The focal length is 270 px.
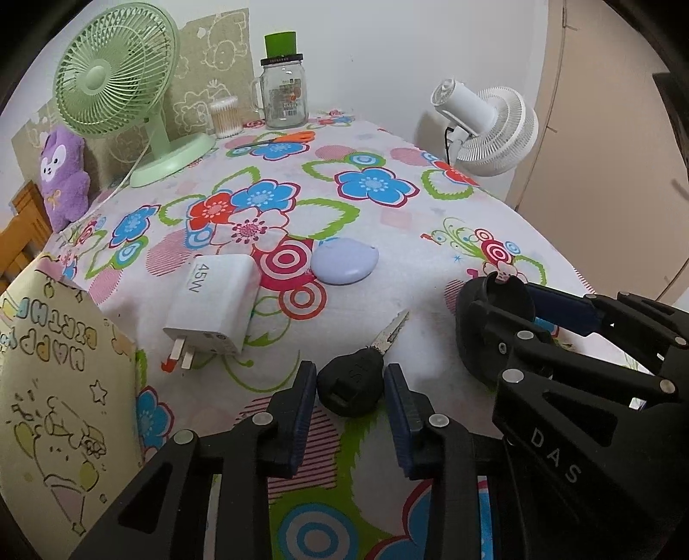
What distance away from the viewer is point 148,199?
10.54 inches

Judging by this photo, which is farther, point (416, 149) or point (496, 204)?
point (416, 149)

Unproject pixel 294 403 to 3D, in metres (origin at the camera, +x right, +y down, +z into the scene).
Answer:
(-0.018, 0.036, 0.087)

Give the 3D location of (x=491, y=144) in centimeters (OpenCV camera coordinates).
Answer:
(34.7, -37.6, 48.8)

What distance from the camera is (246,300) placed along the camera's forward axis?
0.147 metres

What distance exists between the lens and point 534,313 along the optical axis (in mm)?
121

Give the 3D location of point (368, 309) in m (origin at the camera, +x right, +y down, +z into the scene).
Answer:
(0.013, 0.005, 0.159)

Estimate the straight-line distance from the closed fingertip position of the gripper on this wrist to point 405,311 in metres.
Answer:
0.052

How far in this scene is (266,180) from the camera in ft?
0.852

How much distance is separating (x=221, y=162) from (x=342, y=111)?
293 mm

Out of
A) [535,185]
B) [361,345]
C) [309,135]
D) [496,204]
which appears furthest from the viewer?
[535,185]

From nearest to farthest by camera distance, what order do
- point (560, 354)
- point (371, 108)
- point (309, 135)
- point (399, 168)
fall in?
point (560, 354) → point (399, 168) → point (309, 135) → point (371, 108)

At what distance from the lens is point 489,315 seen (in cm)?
11.3

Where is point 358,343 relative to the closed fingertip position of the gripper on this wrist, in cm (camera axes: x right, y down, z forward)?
(0.7, -1.1, 1.5)

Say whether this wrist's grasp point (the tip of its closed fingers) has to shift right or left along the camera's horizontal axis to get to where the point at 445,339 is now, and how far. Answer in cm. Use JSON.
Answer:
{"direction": "right", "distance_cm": 5.8}

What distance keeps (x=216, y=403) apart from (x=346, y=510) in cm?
8.6

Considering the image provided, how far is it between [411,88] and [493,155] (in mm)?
288

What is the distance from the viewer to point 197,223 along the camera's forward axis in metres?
0.219

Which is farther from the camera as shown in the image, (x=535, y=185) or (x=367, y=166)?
(x=535, y=185)

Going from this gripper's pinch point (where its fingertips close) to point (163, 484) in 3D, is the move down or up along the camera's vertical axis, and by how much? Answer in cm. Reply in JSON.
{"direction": "down", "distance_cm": 1.6}

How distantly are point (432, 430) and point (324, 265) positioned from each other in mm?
126

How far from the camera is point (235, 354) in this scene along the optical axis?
141 millimetres

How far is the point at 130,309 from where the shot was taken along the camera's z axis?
0.524 ft

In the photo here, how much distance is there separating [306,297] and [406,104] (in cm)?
69.4

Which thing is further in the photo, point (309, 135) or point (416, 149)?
point (309, 135)

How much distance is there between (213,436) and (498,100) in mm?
803

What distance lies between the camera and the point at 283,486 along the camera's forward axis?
10.0cm
